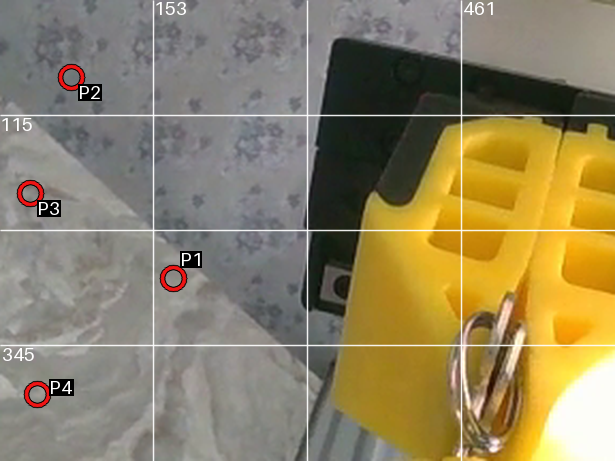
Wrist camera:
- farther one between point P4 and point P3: point P3
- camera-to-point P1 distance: 691 mm
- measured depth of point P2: 709 mm
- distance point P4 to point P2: 288 mm
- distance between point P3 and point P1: 128 mm
